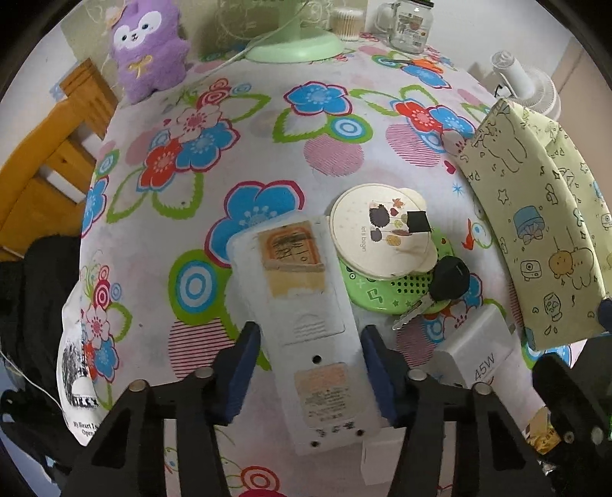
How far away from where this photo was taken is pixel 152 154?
20.8cm

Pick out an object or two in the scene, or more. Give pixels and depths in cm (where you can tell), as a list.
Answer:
- table (267, 133): 20.7 cm
- round mirror (378, 233)
- white remote (302, 325): 10.3 cm

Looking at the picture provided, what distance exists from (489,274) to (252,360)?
0.202m

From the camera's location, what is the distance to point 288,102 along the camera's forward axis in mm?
223

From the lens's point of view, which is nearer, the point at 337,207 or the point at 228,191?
the point at 337,207

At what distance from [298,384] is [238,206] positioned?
14.5cm

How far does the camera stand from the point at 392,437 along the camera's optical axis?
0.116 metres

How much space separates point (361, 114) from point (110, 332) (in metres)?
0.338

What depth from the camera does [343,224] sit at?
159mm

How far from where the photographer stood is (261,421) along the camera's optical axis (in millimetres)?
138

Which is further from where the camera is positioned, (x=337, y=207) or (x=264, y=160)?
(x=264, y=160)

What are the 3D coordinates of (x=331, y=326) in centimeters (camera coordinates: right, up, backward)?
(1.0, -2.7, -10.3)

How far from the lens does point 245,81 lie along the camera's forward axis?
9.59 inches

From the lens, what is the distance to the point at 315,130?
0.207 m

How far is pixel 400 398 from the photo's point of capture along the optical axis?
68 mm

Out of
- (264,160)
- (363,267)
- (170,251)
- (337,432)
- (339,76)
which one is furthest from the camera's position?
(339,76)

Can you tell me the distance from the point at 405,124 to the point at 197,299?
0.893ft

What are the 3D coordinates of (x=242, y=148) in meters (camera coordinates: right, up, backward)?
(-0.065, 0.115, -0.202)
